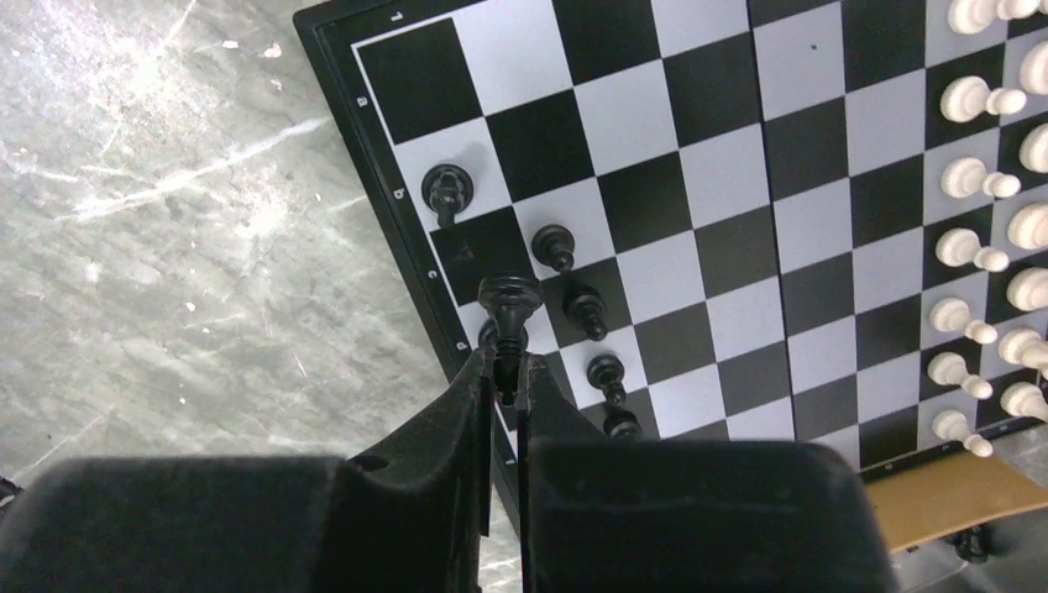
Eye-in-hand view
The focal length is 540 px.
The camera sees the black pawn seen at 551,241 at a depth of 19.3 centimeters.
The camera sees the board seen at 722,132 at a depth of 19.4 centimeters.
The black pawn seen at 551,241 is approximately 1.5 centimeters in width.
